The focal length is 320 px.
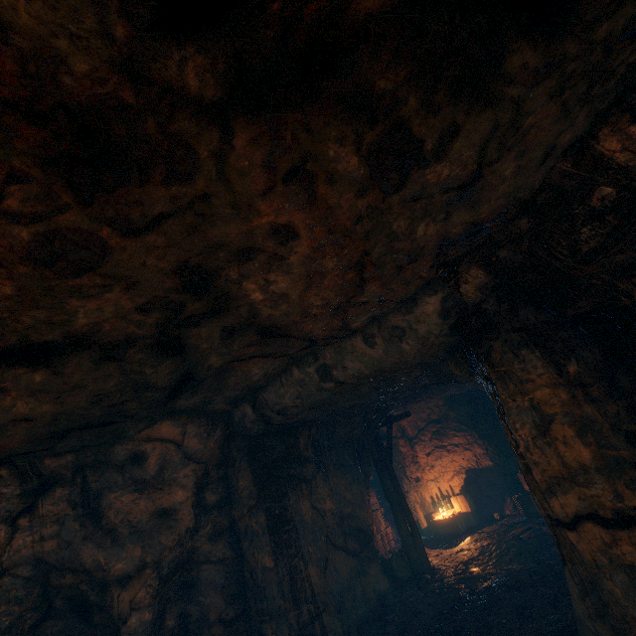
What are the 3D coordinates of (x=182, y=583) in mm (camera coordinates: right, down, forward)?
(-2716, 5323, 6367)

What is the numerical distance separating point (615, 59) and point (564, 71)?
19.8 inches

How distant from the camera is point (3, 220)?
76.8 inches

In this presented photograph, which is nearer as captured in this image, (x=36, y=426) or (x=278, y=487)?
(x=36, y=426)

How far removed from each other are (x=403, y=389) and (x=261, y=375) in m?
4.15

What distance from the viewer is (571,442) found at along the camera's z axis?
3.78m

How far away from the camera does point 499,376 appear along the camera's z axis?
4.60m

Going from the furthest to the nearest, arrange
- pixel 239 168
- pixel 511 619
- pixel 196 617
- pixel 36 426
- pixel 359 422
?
pixel 359 422 > pixel 196 617 > pixel 511 619 > pixel 36 426 > pixel 239 168

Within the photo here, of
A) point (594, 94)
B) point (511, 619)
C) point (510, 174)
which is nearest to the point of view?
point (594, 94)

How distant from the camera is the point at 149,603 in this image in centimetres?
555

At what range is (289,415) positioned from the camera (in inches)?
283

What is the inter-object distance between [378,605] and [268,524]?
13.7 feet

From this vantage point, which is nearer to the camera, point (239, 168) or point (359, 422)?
point (239, 168)

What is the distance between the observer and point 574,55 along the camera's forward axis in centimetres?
244

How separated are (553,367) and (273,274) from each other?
12.4 ft

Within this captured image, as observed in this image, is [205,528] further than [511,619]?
Yes

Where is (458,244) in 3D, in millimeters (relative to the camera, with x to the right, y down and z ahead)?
(1910, -992, 4320)

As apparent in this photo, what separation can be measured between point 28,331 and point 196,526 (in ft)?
18.8

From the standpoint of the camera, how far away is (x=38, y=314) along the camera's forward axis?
106 inches

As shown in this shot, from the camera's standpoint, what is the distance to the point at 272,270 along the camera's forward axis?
147 inches

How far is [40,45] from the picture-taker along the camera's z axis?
1398mm

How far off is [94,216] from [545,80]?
11.8 feet

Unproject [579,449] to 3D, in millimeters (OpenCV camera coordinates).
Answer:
(3051, 1534, 3705)
